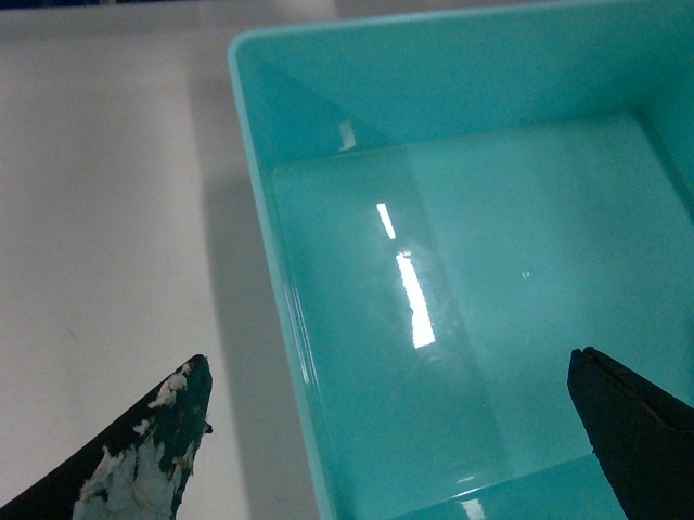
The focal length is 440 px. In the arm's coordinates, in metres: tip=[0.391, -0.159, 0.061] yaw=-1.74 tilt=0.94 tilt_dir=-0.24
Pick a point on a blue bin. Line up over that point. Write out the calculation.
Blue bin: pixel (473, 173)
Going straight down, the gripper lands at: (350, 421)
Error right in the picture ~ 0.085 m
Error up in the picture ~ 0.160 m
Picture right, in the arm's axes = (cos(yaw), sin(yaw)) = (cos(-1.74), sin(-1.74)) = (-0.168, -0.986)
Picture up, in the arm's axes = (-sin(yaw), cos(yaw)) = (0.986, -0.168)
Move = error right * picture right + error up * picture up = 0.085 * (-0.168, -0.986) + 0.160 * (0.986, -0.168) = (0.143, -0.111) m
Target = tip + move = (0.391, -0.159) + (0.143, -0.111) = (0.534, -0.270) m
Distance to move = sqrt(0.143**2 + (-0.111)**2) = 0.181 m
Lined up before moving (within 0.02 m)? 0.181 >= 0.02, so no
